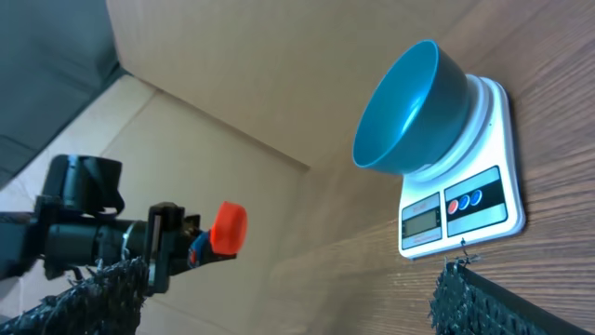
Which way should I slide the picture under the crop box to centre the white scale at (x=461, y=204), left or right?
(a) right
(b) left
b
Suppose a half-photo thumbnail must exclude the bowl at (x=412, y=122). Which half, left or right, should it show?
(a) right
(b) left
b
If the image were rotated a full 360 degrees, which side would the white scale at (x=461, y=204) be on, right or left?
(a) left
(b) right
b
